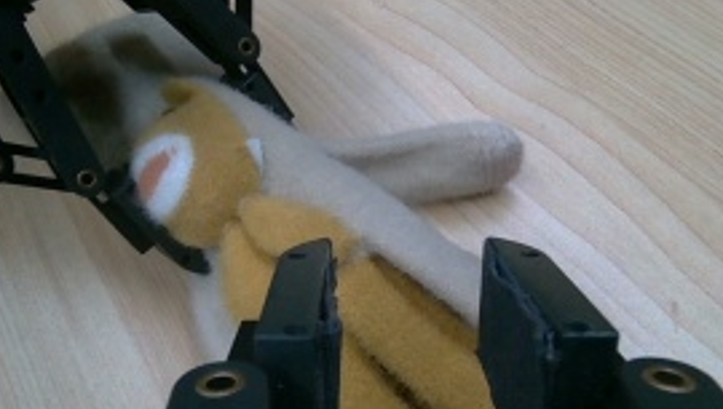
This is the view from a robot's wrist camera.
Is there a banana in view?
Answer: No, there is no banana in view.
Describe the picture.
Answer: Black gripper jaws are in front of a tan plush figure and a grey plush item lying on a pale wooden surface, with another black mechanical gripper at the upper left.
i need the depth for the toy at (381,327)
(Unit: inches) Tell me briefly.
Answer: The camera is 5.3 in from the toy at (381,327).
is point (665,298) closer than 10 in to the camera
Answer: yep
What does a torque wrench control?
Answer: How tightly a fastener is turned.
In this picture, how far from the camera is point (210,338)? (Unit: inches) Tell me briefly.
Answer: Roughly 6.8 in from the viewpoint.
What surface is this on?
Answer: A light wood-grain surface.
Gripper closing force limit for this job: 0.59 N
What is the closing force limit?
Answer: The closing force limit is 0.59 N.
